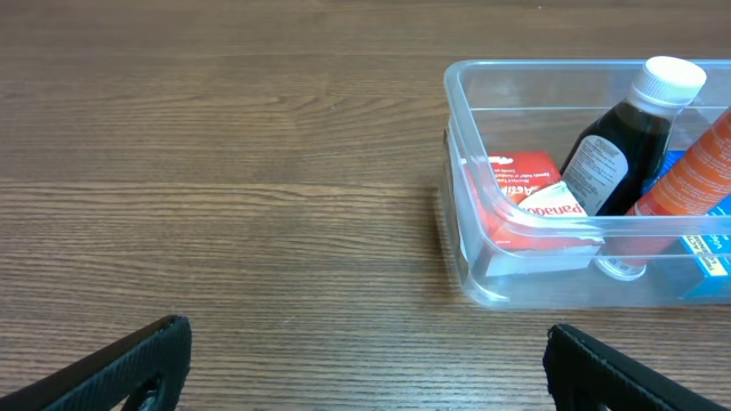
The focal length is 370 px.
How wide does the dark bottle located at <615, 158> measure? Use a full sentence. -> To grasp the dark bottle located at <615, 158>, the gripper must open about 1.6 in.
